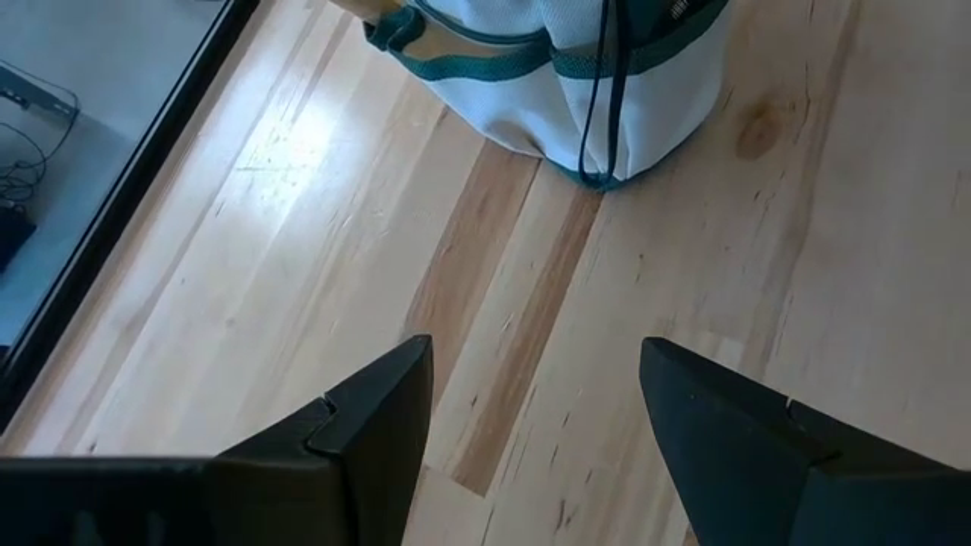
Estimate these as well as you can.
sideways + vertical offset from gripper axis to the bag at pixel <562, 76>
18 mm to the right, then 64 mm up
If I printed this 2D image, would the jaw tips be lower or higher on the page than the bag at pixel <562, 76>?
lower
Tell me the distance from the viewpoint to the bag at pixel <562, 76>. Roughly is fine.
about 192 mm
